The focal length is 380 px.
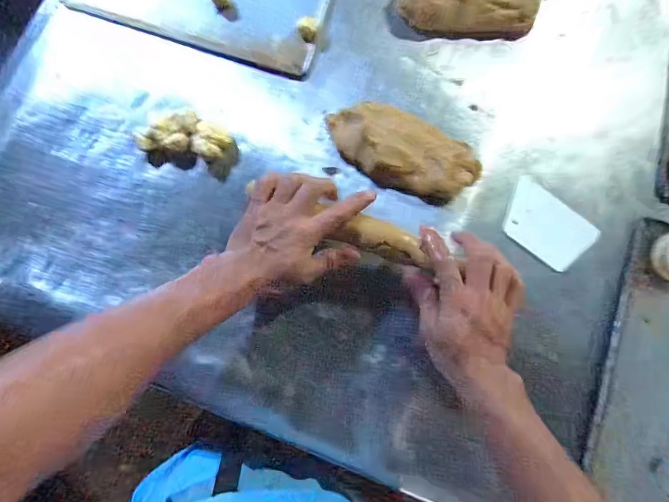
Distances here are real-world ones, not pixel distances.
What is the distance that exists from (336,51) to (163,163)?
0.276 m

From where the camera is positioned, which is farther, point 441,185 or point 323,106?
point 323,106

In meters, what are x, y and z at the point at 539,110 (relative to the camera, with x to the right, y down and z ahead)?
(0.269, -0.185, 0.497)

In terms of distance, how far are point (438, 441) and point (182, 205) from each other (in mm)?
401

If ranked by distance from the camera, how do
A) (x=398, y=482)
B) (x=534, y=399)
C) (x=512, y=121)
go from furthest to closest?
(x=512, y=121) → (x=534, y=399) → (x=398, y=482)

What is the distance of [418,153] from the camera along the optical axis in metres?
0.448

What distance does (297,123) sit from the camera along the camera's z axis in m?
0.506

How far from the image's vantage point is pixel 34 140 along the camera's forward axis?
47.4 centimetres

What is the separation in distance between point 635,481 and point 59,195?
0.759 metres

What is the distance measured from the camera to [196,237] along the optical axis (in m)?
0.476

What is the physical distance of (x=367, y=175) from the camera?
1.560 ft

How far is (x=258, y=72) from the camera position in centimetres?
51.5

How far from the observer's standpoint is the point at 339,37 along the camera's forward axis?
1.701 ft

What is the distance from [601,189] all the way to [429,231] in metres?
0.259

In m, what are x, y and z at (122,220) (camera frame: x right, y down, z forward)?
(-0.265, -0.038, 0.471)

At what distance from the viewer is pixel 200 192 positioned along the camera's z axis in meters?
0.482

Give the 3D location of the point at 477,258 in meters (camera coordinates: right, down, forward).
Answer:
(0.147, 0.008, 0.389)

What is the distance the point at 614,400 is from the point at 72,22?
0.815 metres

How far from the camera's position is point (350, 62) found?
0.514 m

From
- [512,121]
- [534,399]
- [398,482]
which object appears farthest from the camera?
[512,121]

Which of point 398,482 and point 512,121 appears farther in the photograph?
point 512,121

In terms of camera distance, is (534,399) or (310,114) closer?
(534,399)

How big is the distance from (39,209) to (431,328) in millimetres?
485
